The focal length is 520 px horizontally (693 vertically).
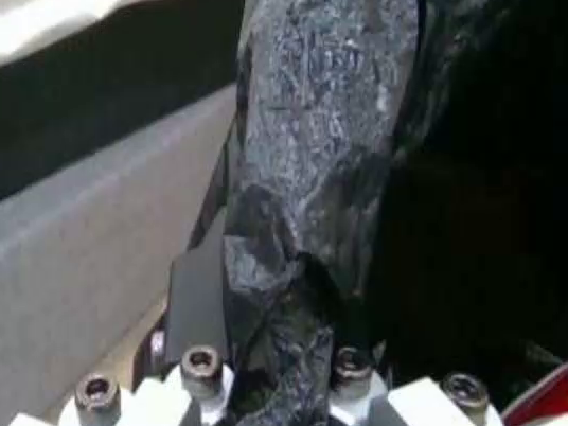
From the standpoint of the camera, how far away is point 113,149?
20.73 inches

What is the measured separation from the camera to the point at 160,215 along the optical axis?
1.964 ft

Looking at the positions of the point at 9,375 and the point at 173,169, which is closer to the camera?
the point at 9,375

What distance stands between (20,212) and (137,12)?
0.601ft

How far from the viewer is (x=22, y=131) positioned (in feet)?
1.407

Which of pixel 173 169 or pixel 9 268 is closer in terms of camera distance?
pixel 9 268

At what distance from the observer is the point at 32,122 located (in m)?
0.434

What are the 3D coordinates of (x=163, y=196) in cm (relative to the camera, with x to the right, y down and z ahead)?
(-14.1, -1.4, 59.7)

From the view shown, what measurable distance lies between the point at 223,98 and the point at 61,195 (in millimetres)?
262

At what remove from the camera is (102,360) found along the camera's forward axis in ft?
1.820

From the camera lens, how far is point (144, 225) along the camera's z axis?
0.571 m

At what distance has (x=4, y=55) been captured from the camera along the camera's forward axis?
35.4cm

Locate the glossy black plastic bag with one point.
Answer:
(313, 197)

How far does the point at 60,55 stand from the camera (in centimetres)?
43.9

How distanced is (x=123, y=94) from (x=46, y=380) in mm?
230

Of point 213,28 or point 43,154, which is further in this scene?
point 213,28

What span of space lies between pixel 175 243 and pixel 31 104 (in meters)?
0.250

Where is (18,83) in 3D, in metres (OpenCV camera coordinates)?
(-0.223, -0.083, 0.412)
